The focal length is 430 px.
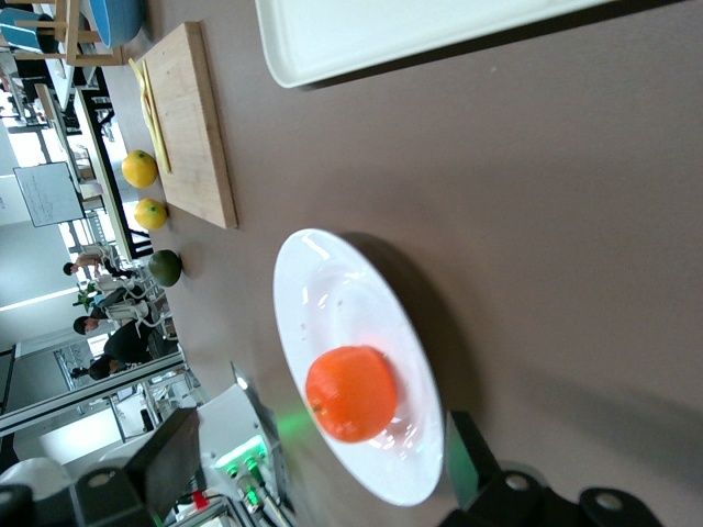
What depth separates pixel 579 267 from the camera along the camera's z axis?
0.625ft

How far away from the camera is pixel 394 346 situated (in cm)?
32.3

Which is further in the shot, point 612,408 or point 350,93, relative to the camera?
point 350,93

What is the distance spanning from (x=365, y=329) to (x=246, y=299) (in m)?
0.306

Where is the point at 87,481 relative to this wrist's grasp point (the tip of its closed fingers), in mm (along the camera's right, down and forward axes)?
(-55, -6, -60)

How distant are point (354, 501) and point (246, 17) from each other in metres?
0.522

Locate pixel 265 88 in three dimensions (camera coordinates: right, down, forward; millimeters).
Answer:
(-81, -161, 386)

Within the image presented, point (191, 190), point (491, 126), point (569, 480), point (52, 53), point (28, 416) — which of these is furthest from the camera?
point (28, 416)

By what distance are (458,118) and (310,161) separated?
0.164m

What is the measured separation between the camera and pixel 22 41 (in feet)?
2.671

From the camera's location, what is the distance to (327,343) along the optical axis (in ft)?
1.324

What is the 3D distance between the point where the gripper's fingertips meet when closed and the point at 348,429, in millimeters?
155

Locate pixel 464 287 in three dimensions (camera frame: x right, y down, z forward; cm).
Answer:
(6.5, 1.3, 25.3)

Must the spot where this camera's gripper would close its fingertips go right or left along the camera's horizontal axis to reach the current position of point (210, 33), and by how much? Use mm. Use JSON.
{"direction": "left", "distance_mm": 143}

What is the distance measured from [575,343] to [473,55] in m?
0.147

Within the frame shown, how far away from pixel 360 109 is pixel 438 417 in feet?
0.668

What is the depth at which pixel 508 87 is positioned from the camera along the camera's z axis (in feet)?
0.636

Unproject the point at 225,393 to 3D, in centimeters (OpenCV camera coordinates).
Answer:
(-22.8, 22.7, 75.0)

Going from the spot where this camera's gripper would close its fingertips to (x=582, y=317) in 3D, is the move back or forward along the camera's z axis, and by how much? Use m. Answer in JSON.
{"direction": "forward", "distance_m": 0.032}

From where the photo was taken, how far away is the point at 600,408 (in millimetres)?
202

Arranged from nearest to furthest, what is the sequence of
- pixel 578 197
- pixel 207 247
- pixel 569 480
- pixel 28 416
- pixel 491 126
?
pixel 578 197, pixel 491 126, pixel 569 480, pixel 207 247, pixel 28 416

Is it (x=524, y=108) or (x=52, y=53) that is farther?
(x=52, y=53)

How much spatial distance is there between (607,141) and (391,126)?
130 mm

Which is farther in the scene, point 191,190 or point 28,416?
point 28,416

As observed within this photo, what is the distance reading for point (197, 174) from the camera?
583 mm

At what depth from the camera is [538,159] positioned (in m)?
0.192

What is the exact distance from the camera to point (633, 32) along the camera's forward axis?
0.150m
